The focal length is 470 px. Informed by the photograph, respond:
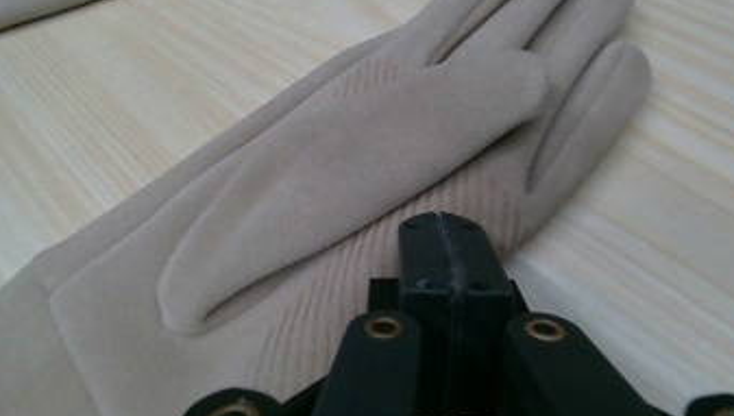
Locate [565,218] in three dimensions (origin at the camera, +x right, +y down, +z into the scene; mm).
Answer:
(51, 3, 119)

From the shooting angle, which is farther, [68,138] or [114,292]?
[68,138]

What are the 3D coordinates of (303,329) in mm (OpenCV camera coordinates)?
(-13, 26, 100)

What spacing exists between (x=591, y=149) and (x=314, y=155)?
7.1cm

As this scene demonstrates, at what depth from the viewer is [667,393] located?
3.98 inches

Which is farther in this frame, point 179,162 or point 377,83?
point 179,162

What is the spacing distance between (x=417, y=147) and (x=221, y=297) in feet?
0.18

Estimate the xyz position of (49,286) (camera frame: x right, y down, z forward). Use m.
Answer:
(-0.082, 0.020, 0.125)

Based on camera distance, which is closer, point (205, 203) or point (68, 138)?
point (205, 203)

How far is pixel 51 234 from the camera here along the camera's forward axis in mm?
147

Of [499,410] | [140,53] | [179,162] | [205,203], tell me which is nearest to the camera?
[499,410]

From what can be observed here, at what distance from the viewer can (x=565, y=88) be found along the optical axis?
118 millimetres

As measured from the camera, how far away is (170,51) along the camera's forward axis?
0.570 feet

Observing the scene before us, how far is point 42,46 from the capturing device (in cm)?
18.7

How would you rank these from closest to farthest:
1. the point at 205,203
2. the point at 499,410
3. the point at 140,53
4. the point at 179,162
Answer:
the point at 499,410, the point at 205,203, the point at 179,162, the point at 140,53

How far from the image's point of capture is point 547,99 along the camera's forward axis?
4.16 inches

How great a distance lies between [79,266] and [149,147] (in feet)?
0.15

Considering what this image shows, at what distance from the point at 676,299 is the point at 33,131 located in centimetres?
20.3

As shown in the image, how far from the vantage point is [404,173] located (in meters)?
0.11

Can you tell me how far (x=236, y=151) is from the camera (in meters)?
0.14

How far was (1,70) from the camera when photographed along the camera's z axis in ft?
0.60

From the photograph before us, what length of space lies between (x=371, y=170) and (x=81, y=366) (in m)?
0.08

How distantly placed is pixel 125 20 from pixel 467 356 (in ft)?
0.60
